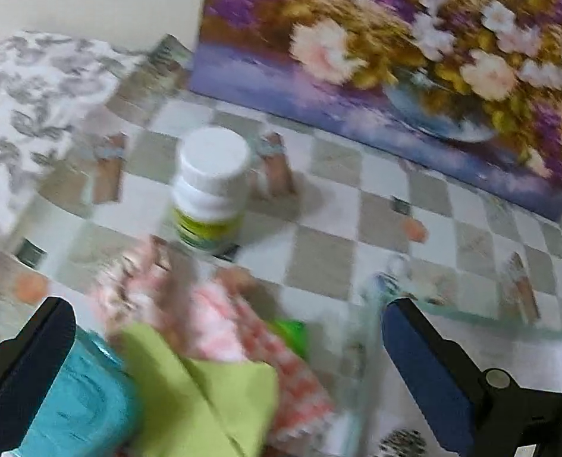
- Which one is closer up, the point at (x=416, y=387) or the yellow-green cloth at (x=210, y=429)?
= point at (x=416, y=387)
- Who's farther from the camera here, the green label at (x=207, y=230) or the teal box at (x=79, y=412)?
= green label
- From where this photo was taken, how far away is the point at (x=44, y=146)? I need it in millimetres. Leave out the unit.
= 327
- What distance is the point at (x=151, y=350) from the camera at? I need it in millimetres. Leave out the unit.
= 195
- How much distance separates the camera from the point at (x=470, y=227)? I need it in millimetres. Leave out the unit.
= 399
- At what distance from the camera does the point at (x=184, y=268) appear? I need it in millimetres. Leave out the unit.
= 295
- What's the depth of the point at (x=116, y=395) in this frame? I need it in millimetres. Leave out the unit.
= 156
- From where this photo was taken, how far away is the point at (x=94, y=167)? I need it in millimetres. Leave out the unit.
= 322
